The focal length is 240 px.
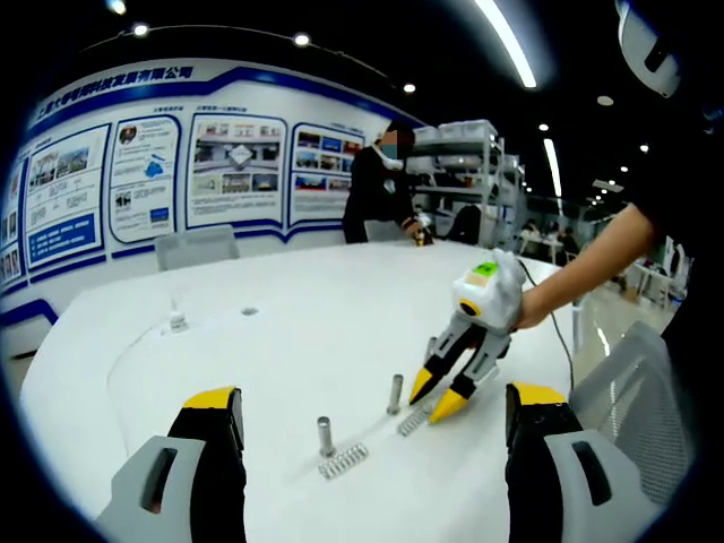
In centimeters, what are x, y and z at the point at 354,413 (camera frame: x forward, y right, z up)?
(25.7, -1.8, -16.5)

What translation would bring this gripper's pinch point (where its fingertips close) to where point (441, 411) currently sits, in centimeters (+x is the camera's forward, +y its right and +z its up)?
(11.4, 7.7, -9.1)

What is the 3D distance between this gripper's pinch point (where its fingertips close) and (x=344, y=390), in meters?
0.204

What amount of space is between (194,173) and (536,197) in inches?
237.05

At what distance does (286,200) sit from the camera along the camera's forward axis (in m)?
2.198

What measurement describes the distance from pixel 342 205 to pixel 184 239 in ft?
6.636

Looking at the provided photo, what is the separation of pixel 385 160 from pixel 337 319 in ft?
3.841

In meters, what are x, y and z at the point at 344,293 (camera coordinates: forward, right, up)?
(0.642, -0.067, -0.044)

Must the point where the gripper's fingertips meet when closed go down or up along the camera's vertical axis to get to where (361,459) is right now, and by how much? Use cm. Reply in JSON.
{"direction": "down", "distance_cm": 12.7}

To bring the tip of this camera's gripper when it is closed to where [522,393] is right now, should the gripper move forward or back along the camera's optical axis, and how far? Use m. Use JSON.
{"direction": "back", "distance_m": 0.031}

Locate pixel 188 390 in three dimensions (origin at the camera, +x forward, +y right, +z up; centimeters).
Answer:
(23.6, -25.3, -15.9)

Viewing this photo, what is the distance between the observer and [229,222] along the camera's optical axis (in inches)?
72.95

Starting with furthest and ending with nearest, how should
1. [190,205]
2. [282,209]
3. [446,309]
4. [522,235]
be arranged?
[522,235] → [282,209] → [190,205] → [446,309]

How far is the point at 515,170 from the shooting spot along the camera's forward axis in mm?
2637

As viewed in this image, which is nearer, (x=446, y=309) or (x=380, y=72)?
(x=446, y=309)

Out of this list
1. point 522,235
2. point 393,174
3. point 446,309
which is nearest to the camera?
point 446,309

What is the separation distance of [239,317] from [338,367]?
0.874 ft

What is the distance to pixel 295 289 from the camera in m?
0.652

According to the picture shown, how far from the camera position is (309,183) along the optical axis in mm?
2313

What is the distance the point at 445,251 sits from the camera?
1.370 metres

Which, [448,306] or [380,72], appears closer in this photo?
[448,306]

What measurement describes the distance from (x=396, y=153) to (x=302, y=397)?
1.372m

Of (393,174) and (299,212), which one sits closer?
(393,174)

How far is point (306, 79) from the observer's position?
1843 mm

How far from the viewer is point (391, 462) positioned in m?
0.190

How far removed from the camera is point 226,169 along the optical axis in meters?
1.683

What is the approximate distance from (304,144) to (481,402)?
8.338 ft
